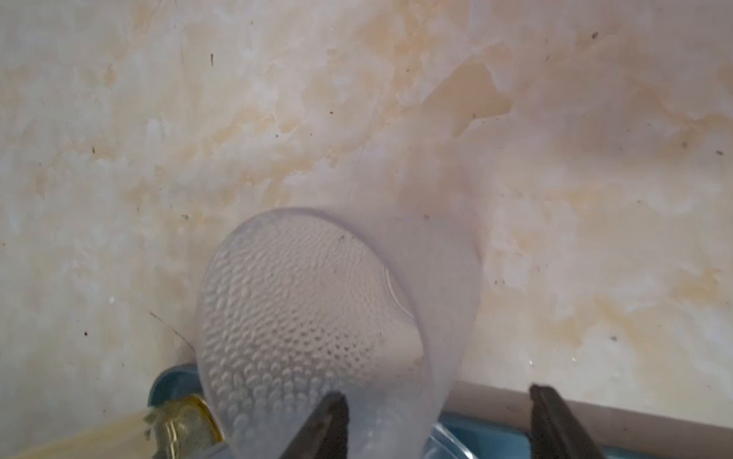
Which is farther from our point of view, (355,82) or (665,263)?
(355,82)

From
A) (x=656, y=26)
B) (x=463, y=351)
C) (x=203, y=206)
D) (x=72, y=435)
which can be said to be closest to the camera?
(x=656, y=26)

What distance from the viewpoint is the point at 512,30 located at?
0.164 metres

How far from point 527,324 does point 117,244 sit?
291 millimetres

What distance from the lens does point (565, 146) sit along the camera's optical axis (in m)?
0.158

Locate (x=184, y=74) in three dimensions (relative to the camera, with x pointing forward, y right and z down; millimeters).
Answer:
(270, -113, -93)

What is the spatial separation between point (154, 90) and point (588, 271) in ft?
0.942

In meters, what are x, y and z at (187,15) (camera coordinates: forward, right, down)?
(0.264, -0.110, -0.127)

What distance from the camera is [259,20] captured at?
0.236 metres

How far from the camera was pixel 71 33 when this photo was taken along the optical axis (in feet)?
1.063

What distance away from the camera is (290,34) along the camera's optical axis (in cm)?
22.6

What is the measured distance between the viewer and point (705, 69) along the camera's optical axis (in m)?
0.129

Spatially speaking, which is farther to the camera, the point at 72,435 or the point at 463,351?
the point at 72,435

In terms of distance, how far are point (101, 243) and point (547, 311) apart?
317 mm

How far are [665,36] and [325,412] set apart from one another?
0.566 feet

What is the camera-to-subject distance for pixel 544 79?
15.9cm

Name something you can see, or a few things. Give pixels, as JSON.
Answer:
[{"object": "frosted glass", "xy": [319, 305]}]

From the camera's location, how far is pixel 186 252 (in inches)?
11.21
